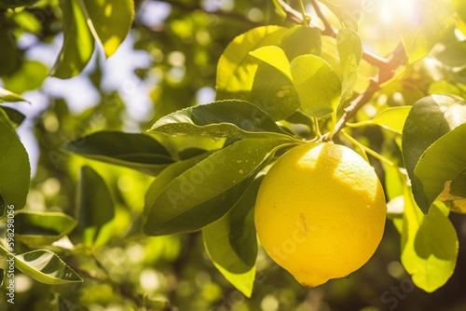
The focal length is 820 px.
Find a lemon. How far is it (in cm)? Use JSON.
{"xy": [320, 211], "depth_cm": 43.0}
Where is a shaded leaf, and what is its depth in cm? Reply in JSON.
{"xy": [208, 187], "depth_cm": 46.8}
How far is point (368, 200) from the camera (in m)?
0.44
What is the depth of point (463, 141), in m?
0.42
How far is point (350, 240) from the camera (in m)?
0.43
